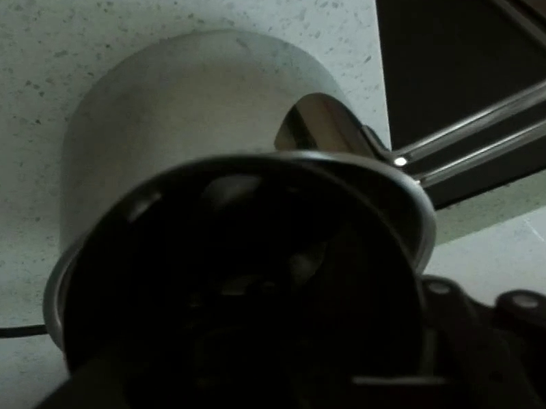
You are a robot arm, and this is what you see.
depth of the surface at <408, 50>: 61.5 cm.
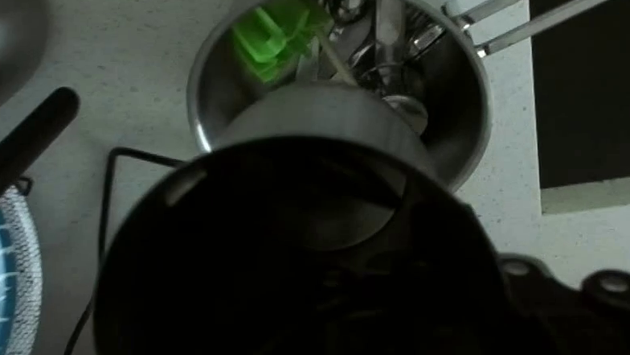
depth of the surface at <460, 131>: 36.2 cm.
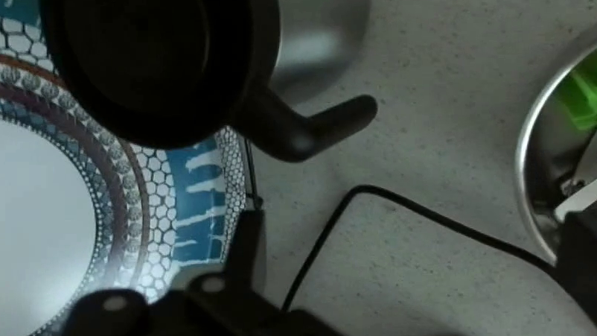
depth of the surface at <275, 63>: 28.2 cm.
